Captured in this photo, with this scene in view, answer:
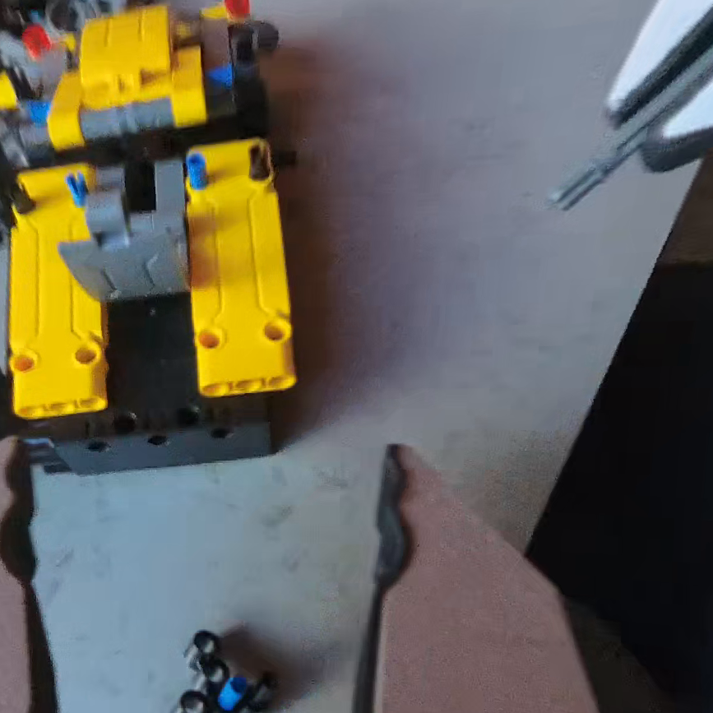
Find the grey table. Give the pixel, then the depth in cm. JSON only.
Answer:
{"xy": [402, 272], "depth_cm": 21.3}

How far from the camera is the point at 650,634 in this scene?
0.919 ft

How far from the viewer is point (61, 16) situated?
0.848ft

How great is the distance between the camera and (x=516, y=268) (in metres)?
0.213

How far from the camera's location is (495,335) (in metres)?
0.202

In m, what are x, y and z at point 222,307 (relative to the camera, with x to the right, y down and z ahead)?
(-0.035, -0.011, 0.170)

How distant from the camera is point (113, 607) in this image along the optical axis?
0.162 metres

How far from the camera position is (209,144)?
20.1 centimetres

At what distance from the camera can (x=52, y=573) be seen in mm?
167

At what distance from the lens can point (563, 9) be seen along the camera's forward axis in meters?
0.258
